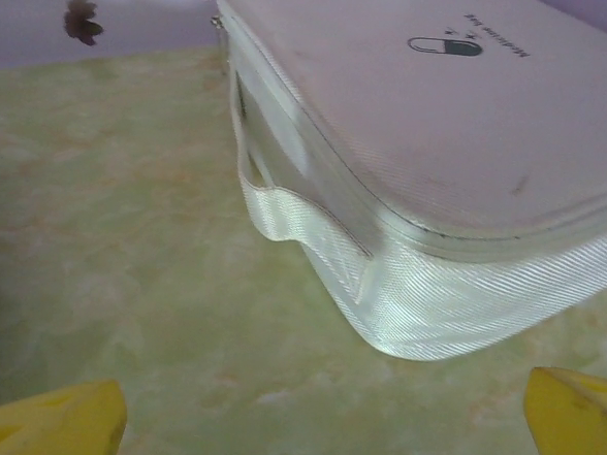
What's the distance to the surface at 199,64 from the camera position? [cm] Tell me briefly.
About 38.8 centimetres from the camera.

What's the distance to the surface at 281,313 from the camera position? [cm] Tell me briefly.
About 20.8 centimetres from the camera.

What's the distance to the surface at 501,118 from the camera position? [cm] Tell me briefly.
About 17.0 centimetres from the camera.

